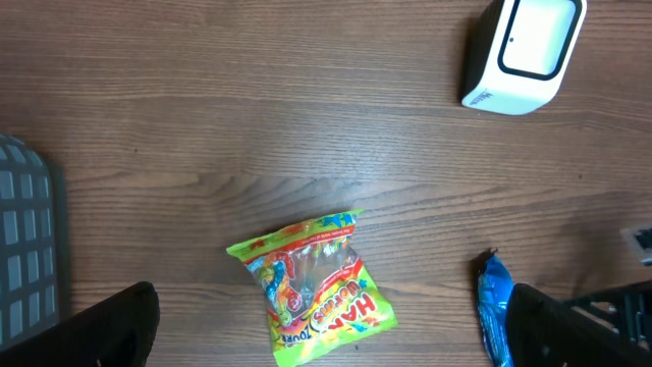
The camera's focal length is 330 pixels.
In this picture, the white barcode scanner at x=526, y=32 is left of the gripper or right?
I'd say right.

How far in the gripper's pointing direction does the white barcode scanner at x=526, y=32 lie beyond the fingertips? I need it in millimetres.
It's 303 millimetres.

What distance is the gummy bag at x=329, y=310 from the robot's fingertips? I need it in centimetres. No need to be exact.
Estimated at 28 centimetres.

